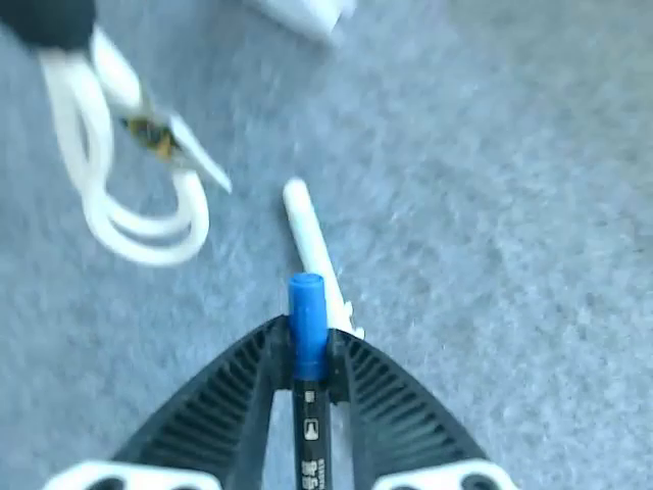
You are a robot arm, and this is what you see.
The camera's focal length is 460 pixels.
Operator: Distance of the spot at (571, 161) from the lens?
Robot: approx. 23.6 cm
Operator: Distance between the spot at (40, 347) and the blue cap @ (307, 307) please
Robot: approx. 14.2 cm
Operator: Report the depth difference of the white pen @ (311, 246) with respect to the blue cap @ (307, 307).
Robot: approx. 8.5 cm
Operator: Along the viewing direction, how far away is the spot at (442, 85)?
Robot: approx. 23.9 cm
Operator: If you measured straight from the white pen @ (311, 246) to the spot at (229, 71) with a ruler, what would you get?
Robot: approx. 10.0 cm
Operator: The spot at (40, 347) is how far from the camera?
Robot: approx. 19.5 cm
